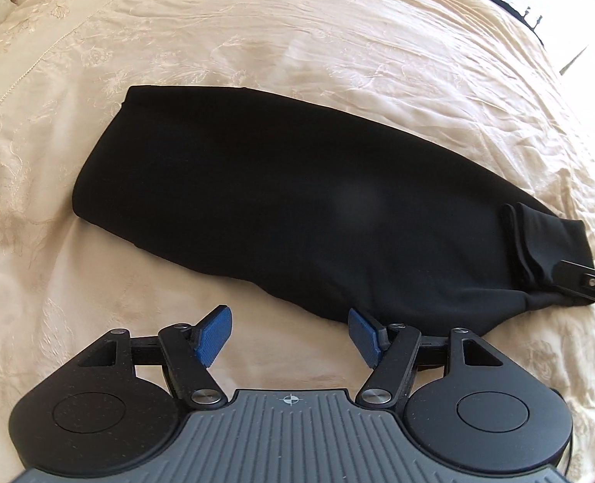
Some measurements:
What's the distance to the black pants located at (x=293, y=220) from the camera position? No need to be exact.
=> Around 188 mm
What's the distance to the bed located at (x=332, y=66) from the camera position? No need to be exact.
=> Around 285 mm
What's the distance to the point at (x=246, y=149) from the camera position? No need to be exact.
=> Around 201 mm
What's the distance to the point at (x=530, y=181) from the camera position? No need to be exact.
=> Around 279 mm
What's the distance to the point at (x=202, y=228) from the camera position? No need to be exact.
=> Around 181 mm
